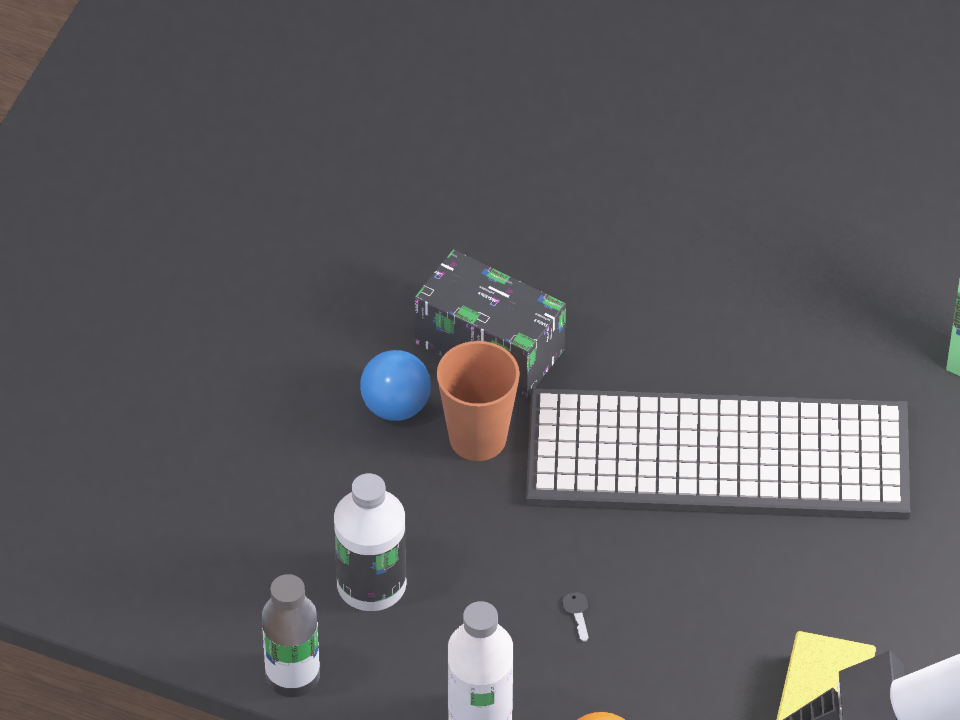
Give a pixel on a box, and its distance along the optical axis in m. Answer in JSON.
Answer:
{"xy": [490, 316], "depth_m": 3.938}

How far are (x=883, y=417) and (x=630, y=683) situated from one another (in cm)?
38.0

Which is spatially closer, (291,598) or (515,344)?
(291,598)

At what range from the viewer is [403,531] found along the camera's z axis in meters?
3.758

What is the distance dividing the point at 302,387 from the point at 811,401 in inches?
19.11

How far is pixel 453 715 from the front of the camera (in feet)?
12.184

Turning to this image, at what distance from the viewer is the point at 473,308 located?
3944 millimetres

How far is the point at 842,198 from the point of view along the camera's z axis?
4.123m

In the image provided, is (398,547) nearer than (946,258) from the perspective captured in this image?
Yes

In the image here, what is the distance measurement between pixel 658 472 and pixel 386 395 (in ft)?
0.870

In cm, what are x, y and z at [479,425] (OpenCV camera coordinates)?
(0.0, 6.1, 386.7)

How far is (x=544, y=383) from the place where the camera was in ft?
13.057

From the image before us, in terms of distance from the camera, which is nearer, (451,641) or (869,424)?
(451,641)

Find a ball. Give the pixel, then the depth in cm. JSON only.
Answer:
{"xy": [395, 385], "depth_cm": 390.3}

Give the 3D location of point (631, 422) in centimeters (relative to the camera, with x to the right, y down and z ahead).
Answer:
(14.3, 5.9, 393.0)

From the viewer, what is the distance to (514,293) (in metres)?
3.955

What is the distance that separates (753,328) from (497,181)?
309mm

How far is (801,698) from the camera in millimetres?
3711

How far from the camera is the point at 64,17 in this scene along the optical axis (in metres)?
5.519
